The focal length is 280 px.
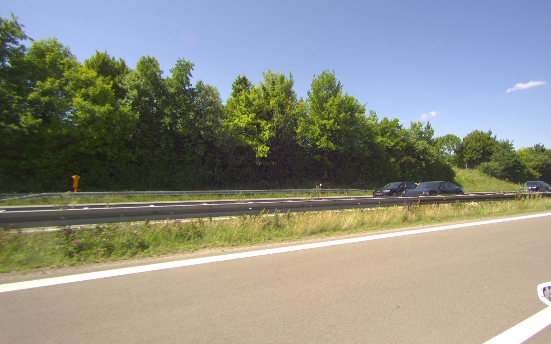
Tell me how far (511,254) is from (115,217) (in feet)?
26.0

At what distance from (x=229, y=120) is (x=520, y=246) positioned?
31553 mm

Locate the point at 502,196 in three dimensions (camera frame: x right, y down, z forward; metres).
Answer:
(11.42, 1.08, 14.36)

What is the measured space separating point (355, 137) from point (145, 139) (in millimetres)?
25000

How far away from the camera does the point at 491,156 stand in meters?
67.3

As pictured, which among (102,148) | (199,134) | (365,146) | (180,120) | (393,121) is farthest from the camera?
(393,121)

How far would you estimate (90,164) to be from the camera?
24572mm

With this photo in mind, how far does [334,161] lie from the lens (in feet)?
126

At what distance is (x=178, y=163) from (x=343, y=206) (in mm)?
23290

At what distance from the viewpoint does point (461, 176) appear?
55003 mm

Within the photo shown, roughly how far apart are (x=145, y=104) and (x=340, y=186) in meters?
24.7

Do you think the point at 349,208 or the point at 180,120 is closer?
the point at 349,208

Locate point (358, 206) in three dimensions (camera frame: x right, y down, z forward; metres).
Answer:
(2.83, 1.10, 9.90)

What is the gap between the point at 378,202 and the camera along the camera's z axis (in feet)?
32.7

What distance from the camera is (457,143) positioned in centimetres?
6871

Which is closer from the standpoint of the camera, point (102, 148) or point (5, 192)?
point (5, 192)

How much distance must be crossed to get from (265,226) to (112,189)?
1895 cm

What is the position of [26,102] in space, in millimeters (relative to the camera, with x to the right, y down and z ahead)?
(-21799, -6010, 24559)

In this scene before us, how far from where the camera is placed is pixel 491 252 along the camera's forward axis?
557 cm

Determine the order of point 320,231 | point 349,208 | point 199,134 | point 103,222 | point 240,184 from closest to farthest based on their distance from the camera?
point 103,222
point 320,231
point 349,208
point 199,134
point 240,184

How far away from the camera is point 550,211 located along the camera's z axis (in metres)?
12.2

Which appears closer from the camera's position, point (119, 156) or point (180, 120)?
point (119, 156)

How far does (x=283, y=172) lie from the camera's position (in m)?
35.1
